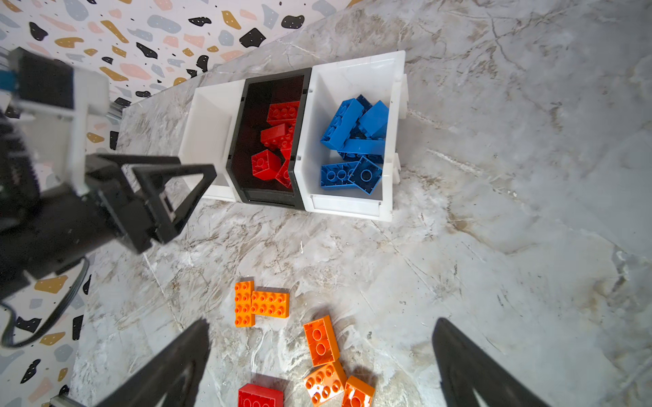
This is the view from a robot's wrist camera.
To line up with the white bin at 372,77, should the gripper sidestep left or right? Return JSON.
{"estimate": "right"}
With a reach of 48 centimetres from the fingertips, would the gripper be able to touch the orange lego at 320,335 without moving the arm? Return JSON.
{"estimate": true}
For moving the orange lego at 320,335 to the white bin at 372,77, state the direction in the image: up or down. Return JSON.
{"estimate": "up"}
